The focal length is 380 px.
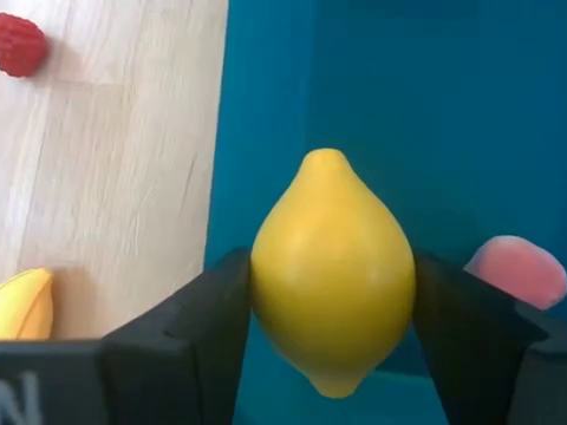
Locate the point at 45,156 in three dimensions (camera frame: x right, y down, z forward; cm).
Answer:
(-11.8, -2.8, 19.2)

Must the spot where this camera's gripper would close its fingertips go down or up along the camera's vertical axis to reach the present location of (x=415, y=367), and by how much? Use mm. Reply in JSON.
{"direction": "down", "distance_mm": 41}

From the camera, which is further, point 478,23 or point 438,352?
point 478,23

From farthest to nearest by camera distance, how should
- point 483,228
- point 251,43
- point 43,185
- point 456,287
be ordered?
point 43,185 > point 251,43 > point 483,228 > point 456,287

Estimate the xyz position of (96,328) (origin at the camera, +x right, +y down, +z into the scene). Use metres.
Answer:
(-0.087, 0.054, 0.180)

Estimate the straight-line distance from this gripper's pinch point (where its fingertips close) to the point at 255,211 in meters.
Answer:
0.06

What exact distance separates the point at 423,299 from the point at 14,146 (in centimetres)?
20.7

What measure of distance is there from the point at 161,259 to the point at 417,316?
4.71 inches

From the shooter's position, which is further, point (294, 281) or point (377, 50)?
point (377, 50)

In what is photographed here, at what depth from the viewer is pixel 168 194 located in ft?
0.58

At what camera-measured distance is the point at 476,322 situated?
7.0cm

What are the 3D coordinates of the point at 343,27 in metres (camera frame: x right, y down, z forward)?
(0.025, -0.078, 0.161)

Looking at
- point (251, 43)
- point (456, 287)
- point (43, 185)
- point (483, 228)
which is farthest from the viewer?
point (43, 185)

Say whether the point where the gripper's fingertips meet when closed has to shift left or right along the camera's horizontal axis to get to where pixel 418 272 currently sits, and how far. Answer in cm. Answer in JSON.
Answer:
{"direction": "right", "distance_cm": 2.1}

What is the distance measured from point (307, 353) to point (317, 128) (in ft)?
0.32

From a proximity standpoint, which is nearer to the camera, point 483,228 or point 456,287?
point 456,287

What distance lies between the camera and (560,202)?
5.48 inches

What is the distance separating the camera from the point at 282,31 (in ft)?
0.54

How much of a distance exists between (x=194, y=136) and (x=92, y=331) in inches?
4.04

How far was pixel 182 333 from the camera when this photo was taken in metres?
0.06

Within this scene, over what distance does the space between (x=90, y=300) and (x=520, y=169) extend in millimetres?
193

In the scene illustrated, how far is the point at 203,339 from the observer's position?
0.211 ft

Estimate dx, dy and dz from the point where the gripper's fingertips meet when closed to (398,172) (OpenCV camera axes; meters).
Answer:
(0.034, -0.034, 0.044)

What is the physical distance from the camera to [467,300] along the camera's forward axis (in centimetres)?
7.5

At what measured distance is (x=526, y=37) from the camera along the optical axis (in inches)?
5.72

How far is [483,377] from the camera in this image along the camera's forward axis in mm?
69

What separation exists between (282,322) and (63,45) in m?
0.19
